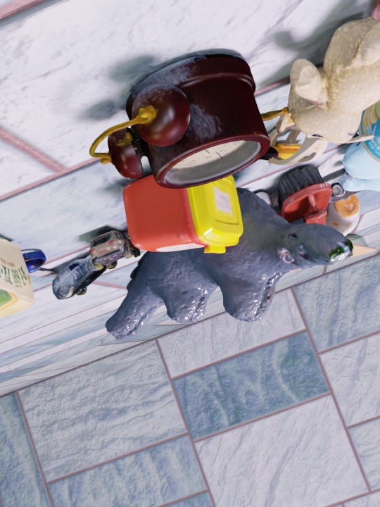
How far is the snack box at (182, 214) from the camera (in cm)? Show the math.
Edges: (125, 214), (241, 214)
Actual size ≈ 10.1 cm
Size in the image = 241 − 125 = 116 px
Focal length ≈ 650 px
Depth = focal length × actual size / size in the image = 650 × 10.1 / 116 = 56.6 cm
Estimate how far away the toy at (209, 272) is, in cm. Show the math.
Edges: (106, 328), (352, 244)
Actual size ≈ 26.8 cm
Size in the image = √((352 − 106)² + (328 − 244)²) = 260 px
Depth = focal length × actual size / size in the image = 650 × 26.8 / 260 = 67.0 cm
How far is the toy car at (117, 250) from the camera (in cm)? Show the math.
Edges: (91, 261), (131, 242)
Actual size ≈ 4.8 cm
Size in the image = √((131 − 91)² + (261 − 242)²) = 44 px
Depth = focal length × actual size / size in the image = 650 × 4.8 / 44 = 70.9 cm
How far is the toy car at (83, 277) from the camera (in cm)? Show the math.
Edges: (54, 294), (116, 261)
Actual size ≈ 8.5 cm
Size in the image = √((116 − 54)² + (294 − 261)²) = 70 px
Depth = focal length × actual size / size in the image = 650 × 8.5 / 70 = 78.9 cm
